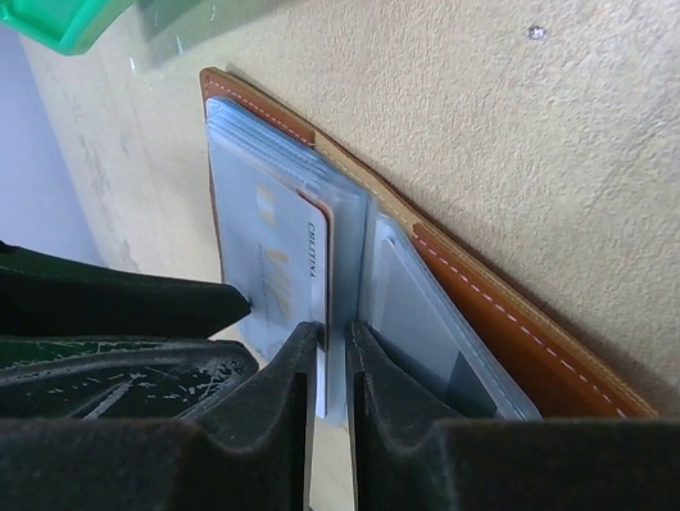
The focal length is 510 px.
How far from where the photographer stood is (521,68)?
8.1cm

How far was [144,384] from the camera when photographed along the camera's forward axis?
0.141 m

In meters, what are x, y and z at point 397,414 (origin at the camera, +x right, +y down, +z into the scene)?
(0.009, 0.025, 0.080)

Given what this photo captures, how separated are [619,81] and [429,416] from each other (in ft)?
0.183

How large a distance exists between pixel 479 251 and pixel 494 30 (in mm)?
41

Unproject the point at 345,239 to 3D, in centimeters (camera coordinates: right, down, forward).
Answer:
(0.1, -0.4, 12.3)

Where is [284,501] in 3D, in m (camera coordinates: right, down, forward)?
(-0.007, 0.032, 0.064)

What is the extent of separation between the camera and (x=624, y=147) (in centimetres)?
7.2

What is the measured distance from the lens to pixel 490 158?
0.302ft

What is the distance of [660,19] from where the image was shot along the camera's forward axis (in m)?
0.064

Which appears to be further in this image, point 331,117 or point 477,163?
point 331,117

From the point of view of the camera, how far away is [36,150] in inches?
23.56

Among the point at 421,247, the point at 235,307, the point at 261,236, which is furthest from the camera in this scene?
the point at 235,307

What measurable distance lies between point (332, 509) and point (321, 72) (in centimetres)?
20.0

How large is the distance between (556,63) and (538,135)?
1.1 cm

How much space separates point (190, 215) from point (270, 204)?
0.128 m

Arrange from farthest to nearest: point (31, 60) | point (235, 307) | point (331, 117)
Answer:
point (31, 60), point (235, 307), point (331, 117)

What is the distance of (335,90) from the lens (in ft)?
0.404

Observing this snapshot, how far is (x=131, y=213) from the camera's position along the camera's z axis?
38.1 centimetres

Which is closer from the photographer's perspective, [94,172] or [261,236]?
[261,236]

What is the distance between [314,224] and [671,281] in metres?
0.076

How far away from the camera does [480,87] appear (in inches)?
3.50

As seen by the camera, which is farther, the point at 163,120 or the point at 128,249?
the point at 128,249
